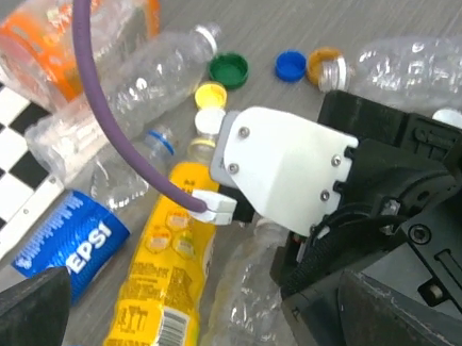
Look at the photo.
Should the blue cap located at (x=291, y=62) be moved right in order to line up with the stationary gripper? Write 1 for yes and 0 for no.
0
Image-space vertical direction needed to move the blue cap located at (x=291, y=62) onto the white cap located at (x=209, y=117): up or down?
Down
Compared with the white cap located at (x=209, y=117), is the blue cap located at (x=291, y=62) further right or left in the photo?
Right
